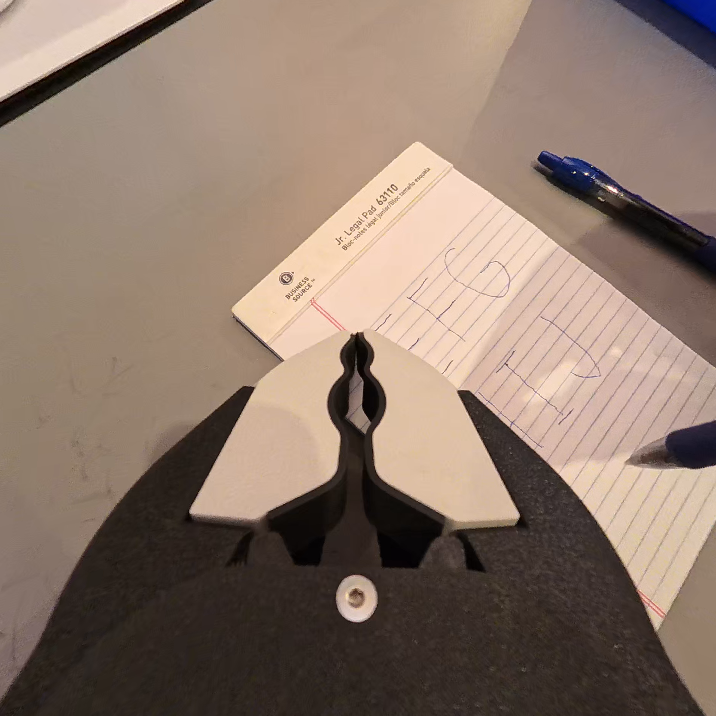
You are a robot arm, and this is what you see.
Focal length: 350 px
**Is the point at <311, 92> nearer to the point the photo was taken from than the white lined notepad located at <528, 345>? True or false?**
false

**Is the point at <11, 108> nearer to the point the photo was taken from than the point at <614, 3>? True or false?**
true

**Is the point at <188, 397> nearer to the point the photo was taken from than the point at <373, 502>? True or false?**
false

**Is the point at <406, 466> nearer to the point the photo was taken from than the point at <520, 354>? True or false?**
true

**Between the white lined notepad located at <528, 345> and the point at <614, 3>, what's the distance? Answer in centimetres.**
about 24.0 cm

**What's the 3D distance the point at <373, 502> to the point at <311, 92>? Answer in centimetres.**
about 20.4 cm

